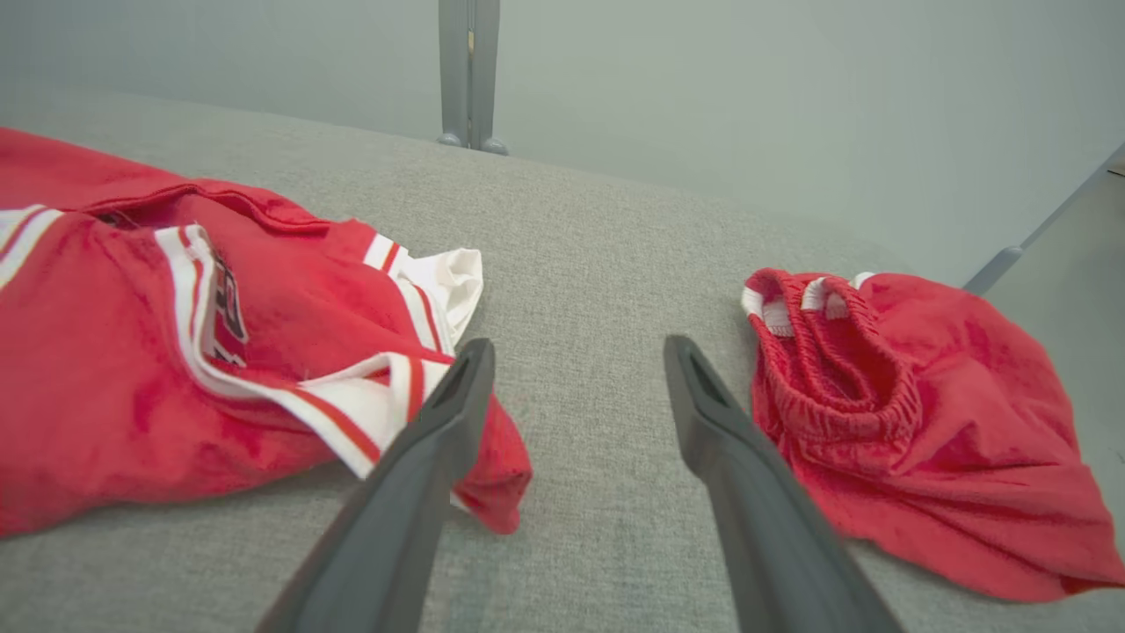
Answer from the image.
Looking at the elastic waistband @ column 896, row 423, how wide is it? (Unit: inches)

2.0 inches

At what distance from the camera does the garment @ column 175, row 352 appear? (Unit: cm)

13.6 centimeters

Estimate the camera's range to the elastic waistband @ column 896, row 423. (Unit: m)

0.153 meters

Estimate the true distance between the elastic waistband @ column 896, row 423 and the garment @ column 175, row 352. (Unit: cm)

24.8 centimeters

